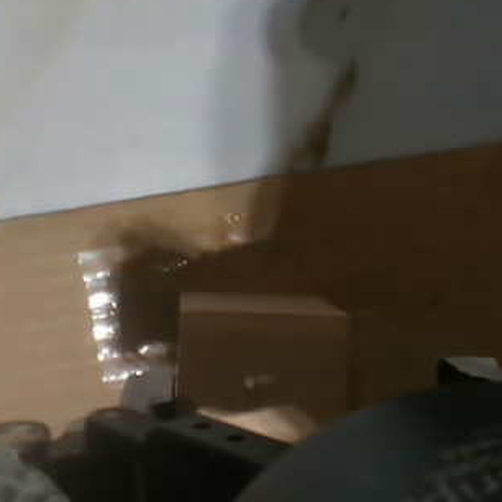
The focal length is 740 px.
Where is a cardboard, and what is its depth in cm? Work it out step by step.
Pixel: (263, 343)
Edge pixels: (178, 366), (348, 370)
Apparent span = sqrt((348 - 178)^2 + (370 - 366)^2) = 170 px
Actual span ≈ 5.0 cm
Distance from the camera = focal length * actual span / apparent span = 740 * 5.0 / 170 = 21.8 cm
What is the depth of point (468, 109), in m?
0.27
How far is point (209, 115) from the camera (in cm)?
26.9
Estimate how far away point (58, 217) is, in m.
0.27
